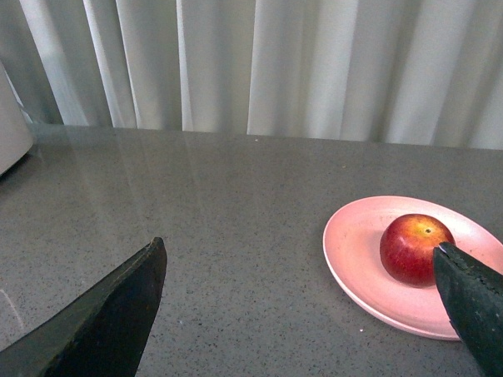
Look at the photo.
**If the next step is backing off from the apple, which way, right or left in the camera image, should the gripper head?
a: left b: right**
a

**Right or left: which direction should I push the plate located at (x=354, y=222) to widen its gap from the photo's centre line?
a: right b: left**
a

